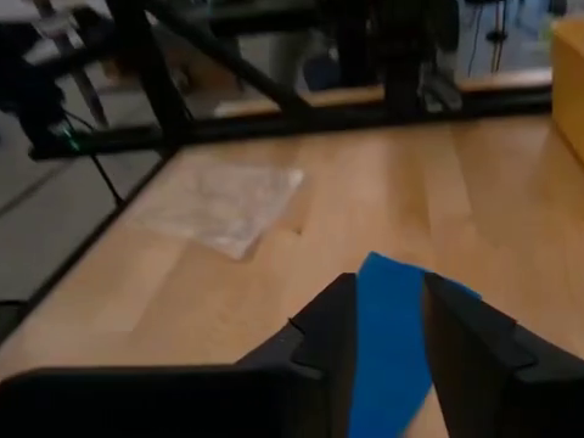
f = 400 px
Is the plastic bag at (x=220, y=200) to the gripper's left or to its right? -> left
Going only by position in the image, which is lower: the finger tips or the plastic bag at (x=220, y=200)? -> the finger tips
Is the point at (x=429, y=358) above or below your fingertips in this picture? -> below
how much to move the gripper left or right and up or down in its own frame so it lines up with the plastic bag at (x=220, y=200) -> 17 cm to the left; 9 cm down
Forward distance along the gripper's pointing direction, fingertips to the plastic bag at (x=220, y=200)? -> roughly 37 cm
